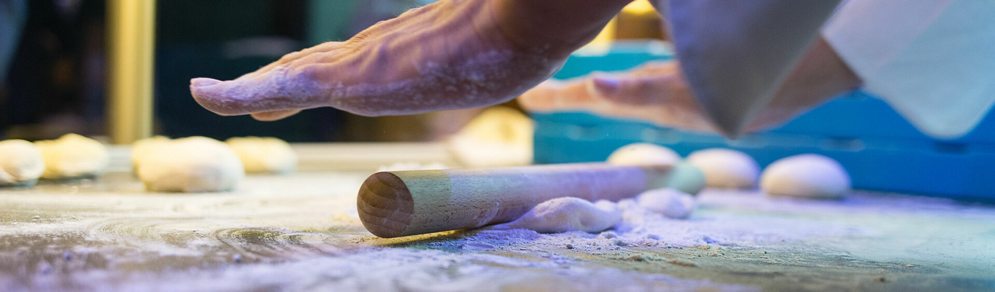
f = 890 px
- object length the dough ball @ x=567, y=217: 8.8 cm
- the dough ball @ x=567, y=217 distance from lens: 60.4 cm
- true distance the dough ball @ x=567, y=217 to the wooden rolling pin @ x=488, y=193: 5.8 cm
